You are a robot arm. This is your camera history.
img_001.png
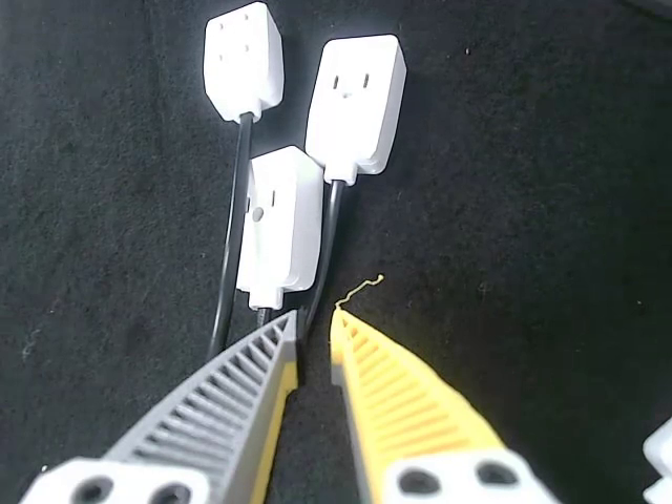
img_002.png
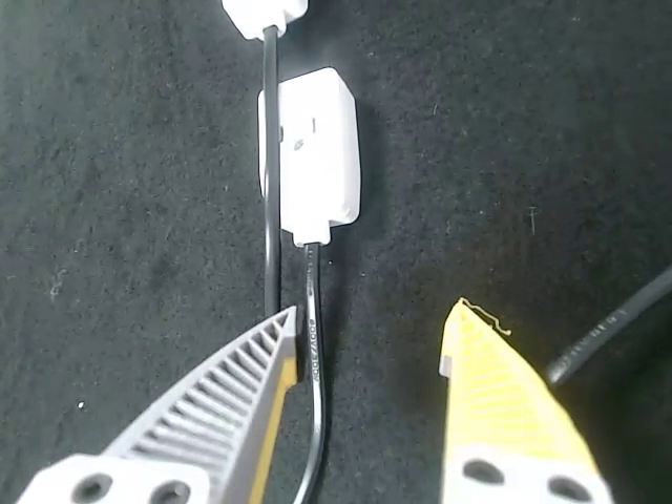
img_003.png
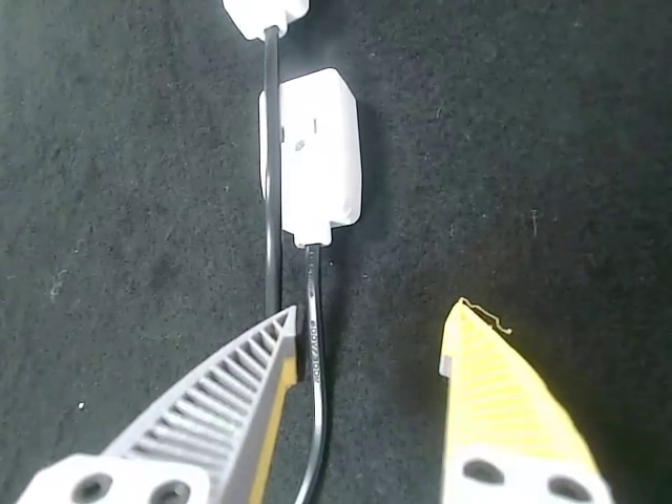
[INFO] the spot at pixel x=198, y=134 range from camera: 19.7 cm
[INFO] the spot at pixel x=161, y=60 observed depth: 21.4 cm
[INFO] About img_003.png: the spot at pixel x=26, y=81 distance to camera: 24.7 cm
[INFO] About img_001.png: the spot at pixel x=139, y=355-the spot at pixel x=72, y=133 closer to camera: The spot at pixel x=139, y=355
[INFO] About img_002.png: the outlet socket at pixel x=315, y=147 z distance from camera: 15.1 cm
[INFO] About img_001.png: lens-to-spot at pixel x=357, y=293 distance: 16.6 cm
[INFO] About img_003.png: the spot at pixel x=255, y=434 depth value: 8.8 cm
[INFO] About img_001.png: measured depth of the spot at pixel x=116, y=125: 23.0 cm
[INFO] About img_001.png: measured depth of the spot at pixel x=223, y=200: 19.7 cm
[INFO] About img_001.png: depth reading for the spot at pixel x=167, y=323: 18.6 cm
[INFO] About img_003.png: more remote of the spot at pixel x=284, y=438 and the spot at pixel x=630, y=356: The spot at pixel x=284, y=438
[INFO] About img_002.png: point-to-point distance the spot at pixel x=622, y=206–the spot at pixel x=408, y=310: 6.6 cm
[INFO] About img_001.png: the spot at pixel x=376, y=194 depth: 17.5 cm
